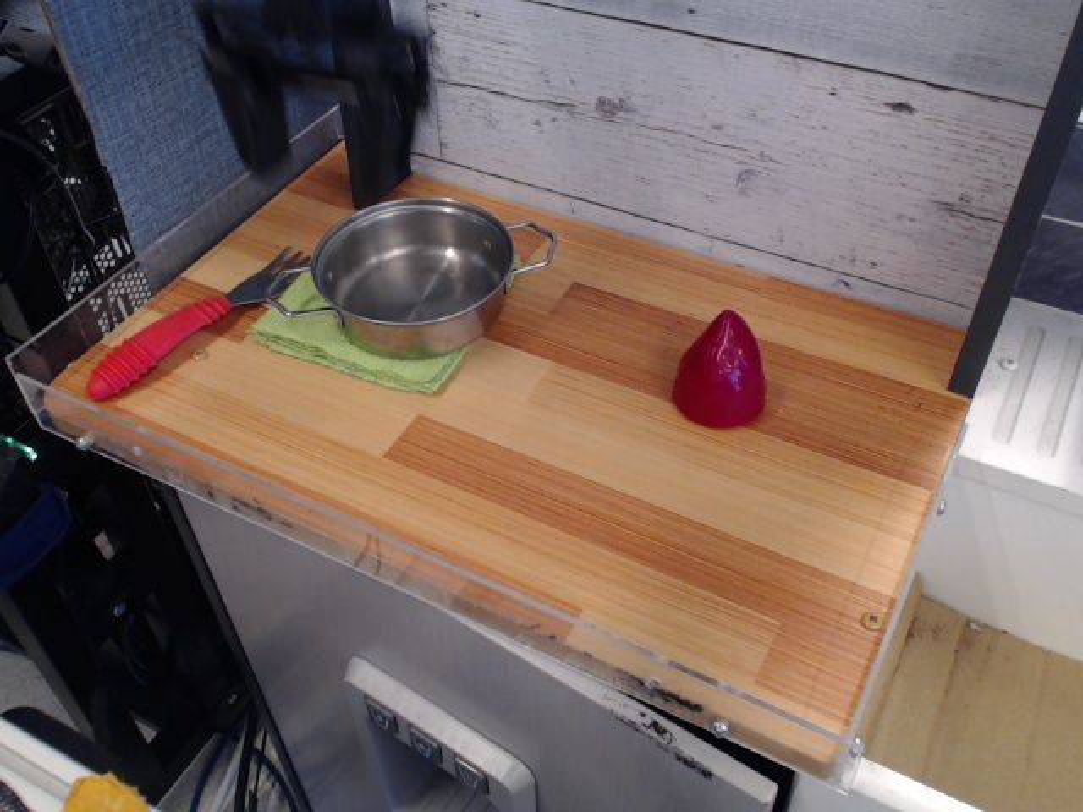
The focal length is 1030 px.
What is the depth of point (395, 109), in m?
0.401
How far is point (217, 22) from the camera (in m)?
0.407
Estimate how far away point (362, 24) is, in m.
0.403
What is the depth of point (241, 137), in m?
0.430
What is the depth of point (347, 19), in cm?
40.2
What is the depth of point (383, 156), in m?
0.413
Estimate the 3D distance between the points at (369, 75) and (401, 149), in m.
0.036
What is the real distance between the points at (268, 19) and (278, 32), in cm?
0.6
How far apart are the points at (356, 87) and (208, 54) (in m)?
0.068
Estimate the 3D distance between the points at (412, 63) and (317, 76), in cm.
4.2
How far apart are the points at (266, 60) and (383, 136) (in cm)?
6.3
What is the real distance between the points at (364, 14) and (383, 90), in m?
0.041
